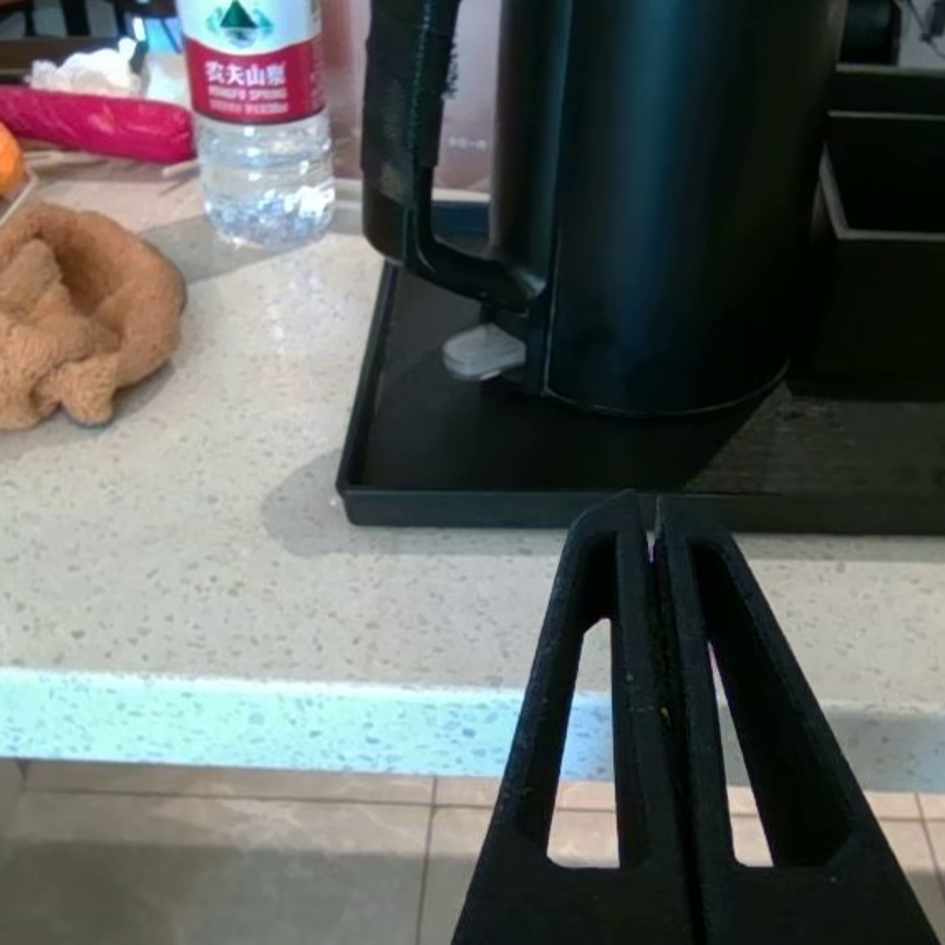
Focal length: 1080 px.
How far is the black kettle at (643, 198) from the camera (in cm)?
41.5
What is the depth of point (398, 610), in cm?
36.3
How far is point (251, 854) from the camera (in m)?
1.328
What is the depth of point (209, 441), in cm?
42.9
